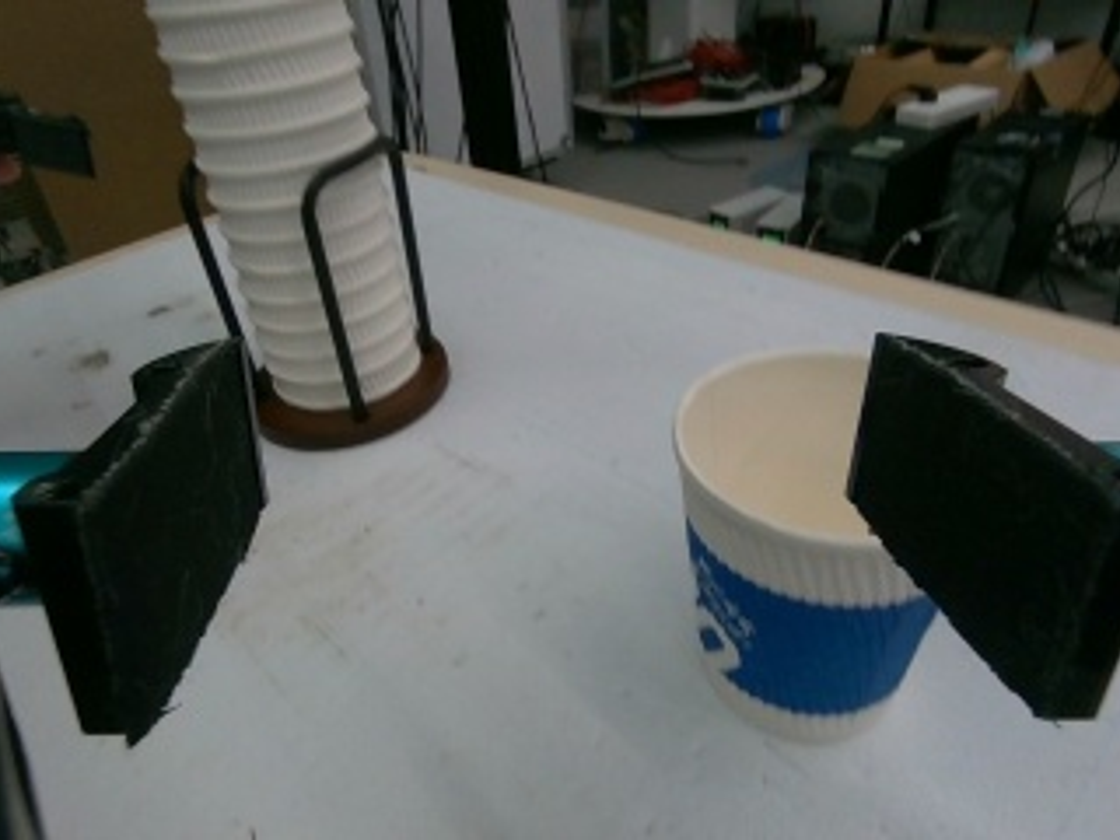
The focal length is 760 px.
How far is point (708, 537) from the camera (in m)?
0.189
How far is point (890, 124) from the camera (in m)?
1.598
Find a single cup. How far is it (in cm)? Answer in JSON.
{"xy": [785, 540], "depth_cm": 16.8}
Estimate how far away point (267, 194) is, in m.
0.310
